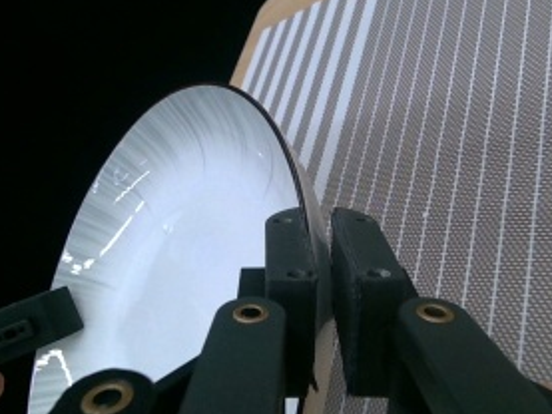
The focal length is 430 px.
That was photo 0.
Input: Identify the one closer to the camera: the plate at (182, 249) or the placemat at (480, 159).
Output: the plate
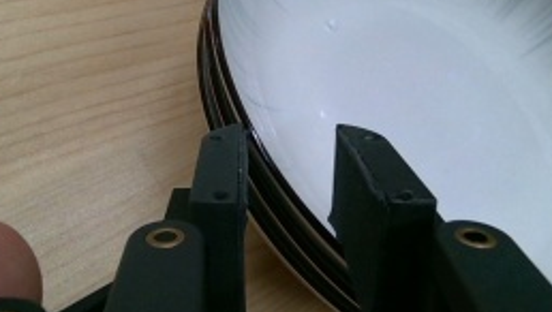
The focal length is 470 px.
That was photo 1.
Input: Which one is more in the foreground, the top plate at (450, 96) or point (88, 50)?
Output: point (88, 50)
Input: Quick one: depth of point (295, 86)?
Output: 15.4 cm
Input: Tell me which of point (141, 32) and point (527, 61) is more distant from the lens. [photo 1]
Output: point (527, 61)
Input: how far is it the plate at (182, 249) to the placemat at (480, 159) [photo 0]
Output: 15.3 cm
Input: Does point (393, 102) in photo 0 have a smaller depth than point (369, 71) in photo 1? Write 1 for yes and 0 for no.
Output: 0
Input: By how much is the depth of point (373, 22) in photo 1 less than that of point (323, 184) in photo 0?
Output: 10.2 cm
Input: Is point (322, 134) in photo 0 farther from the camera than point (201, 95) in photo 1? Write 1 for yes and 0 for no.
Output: 1
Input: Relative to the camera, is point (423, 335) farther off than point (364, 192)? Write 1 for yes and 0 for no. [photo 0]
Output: 0
